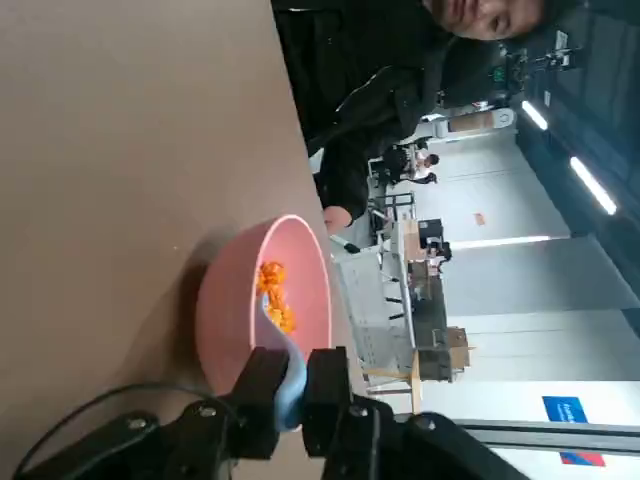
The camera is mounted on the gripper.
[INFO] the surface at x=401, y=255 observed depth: 231 cm
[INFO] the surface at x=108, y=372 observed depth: 17 cm
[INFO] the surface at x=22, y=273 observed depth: 14 cm
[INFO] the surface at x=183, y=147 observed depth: 24 cm
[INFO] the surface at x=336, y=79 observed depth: 79 cm
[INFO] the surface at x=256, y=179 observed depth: 35 cm
